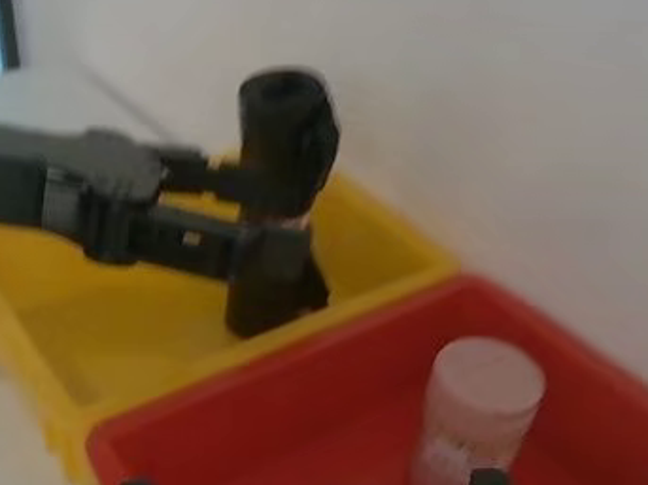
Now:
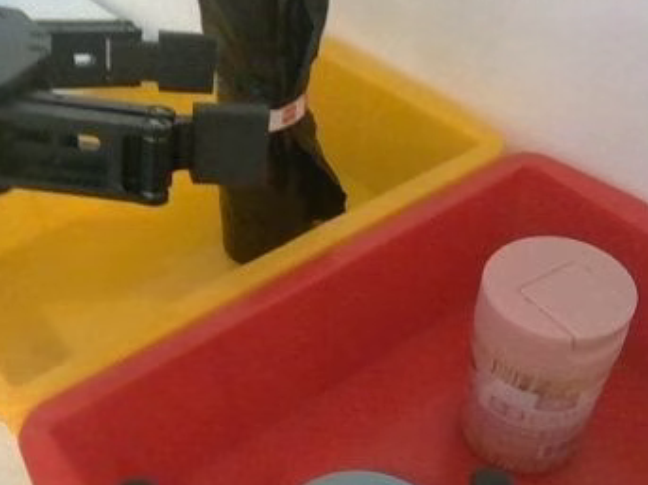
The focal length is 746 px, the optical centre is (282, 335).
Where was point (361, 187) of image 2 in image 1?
[341, 287]
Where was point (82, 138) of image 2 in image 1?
[186, 236]
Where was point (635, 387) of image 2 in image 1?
[541, 461]
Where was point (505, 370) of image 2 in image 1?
[447, 433]
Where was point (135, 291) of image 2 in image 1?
[150, 349]
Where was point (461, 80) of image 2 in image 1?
[426, 213]
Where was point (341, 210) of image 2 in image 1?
[325, 303]
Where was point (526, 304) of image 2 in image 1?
[465, 384]
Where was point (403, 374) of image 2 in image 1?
[364, 435]
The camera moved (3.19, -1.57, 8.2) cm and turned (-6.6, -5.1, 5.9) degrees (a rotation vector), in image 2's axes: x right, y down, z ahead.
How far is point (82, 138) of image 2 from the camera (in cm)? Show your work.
Same point in image 1: (186, 236)
Lens distortion: small
Corrected for the turn = (186, 236) rotated by (6.6, 5.1, -5.9) degrees = (237, 155)
Parallax in x = 237 - 82 = 155 px
Pixels from centre = 237 - 282 = -45 px
Depth = (focal length * move right - pixels from centre * move ahead) / parallax = (746 * 3.19 - (-45) * 8.2) / 155 = (2379.74 - (-369)) / 155 = 2748.74 / 155 = 17.7 cm
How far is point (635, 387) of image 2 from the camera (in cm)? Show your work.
Same point in image 1: (541, 461)
Lens distortion: small
Corrected for the turn = (541, 461) rotated by (6.6, 5.1, -5.9) degrees = (622, 346)
Parallax in y = 346 - 387 = -41 px
Pixels from centre = 346 - 335 = 11 px
Depth = (focal length * move down - pixels from centre * move ahead) / parallax = (746 * (-1.57) - 11 * 8.2) / (-41) = (-1171.22 - 90.2) / (-41) = -1261.42 / (-41) = 30.8 cm
